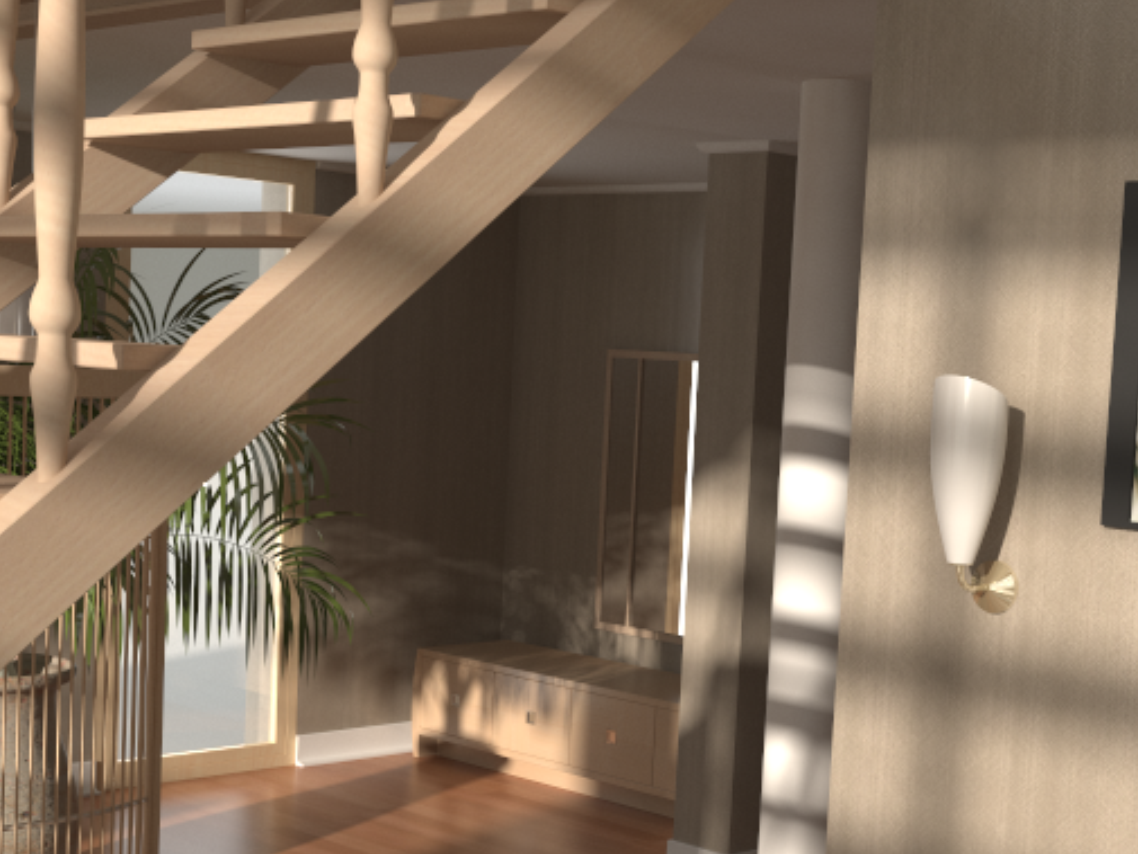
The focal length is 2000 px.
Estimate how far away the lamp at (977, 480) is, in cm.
293.9
